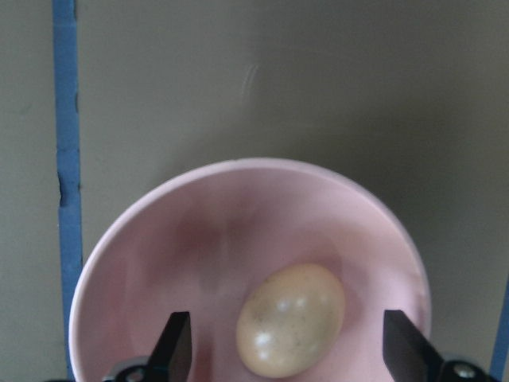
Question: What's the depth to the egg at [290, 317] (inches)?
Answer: It's about 6.2 in away.

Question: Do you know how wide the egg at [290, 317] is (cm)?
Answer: It's about 4.1 cm across.

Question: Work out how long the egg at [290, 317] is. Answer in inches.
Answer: It's 2.3 in long.

